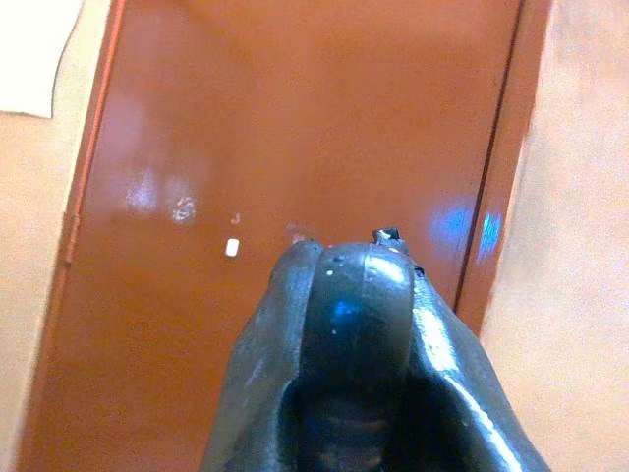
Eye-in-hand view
- sensor-to-point at (x=497, y=279) distance (inches): 21.6
- the point at (x=354, y=331) depth estimate (inches): 2.2
- est. distance the point at (x=354, y=331) to the point at (x=477, y=149) (inches): 23.5
- real distance the point at (x=537, y=86) to the point at (x=470, y=193) (inches): 6.6
- estimated depth of the point at (x=543, y=77) (inches): 21.7
- sensor-to-point at (x=600, y=21) distance (inches): 21.3
